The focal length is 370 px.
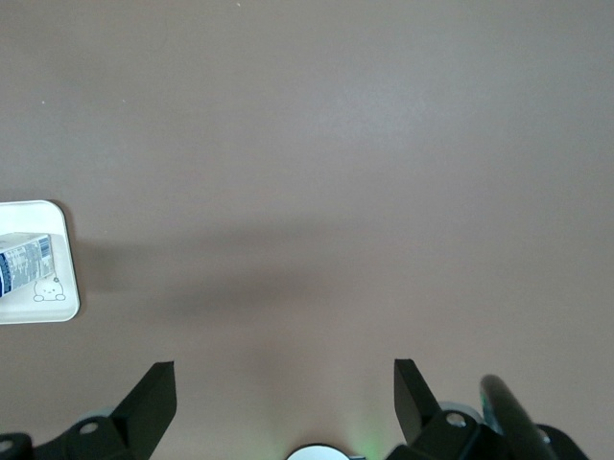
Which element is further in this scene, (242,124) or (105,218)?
(105,218)

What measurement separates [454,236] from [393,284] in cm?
12.8

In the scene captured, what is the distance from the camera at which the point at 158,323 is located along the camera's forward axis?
66.8cm

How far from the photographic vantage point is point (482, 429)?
10.1 cm

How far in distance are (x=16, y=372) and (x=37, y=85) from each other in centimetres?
52.9

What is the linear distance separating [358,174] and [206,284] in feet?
1.05

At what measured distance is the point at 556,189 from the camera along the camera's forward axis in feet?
1.94

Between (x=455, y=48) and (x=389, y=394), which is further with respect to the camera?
(x=389, y=394)

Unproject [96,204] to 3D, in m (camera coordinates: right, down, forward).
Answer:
(-0.365, -0.046, 0.633)

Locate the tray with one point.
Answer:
(38, 310)

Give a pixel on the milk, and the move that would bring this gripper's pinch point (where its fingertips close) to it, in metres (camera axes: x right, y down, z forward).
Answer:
(24, 262), offset (-0.443, -0.011, 0.422)

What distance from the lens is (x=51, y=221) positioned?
0.64 meters

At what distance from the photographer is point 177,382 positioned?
2.261ft

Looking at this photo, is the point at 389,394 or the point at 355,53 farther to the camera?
the point at 389,394

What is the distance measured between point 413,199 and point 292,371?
37.3 centimetres

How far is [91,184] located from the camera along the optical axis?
24.70 inches

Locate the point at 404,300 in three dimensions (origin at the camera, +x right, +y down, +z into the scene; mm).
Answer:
(164, 119, 638)

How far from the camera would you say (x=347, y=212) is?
2.017 ft

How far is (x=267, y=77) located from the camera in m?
0.58
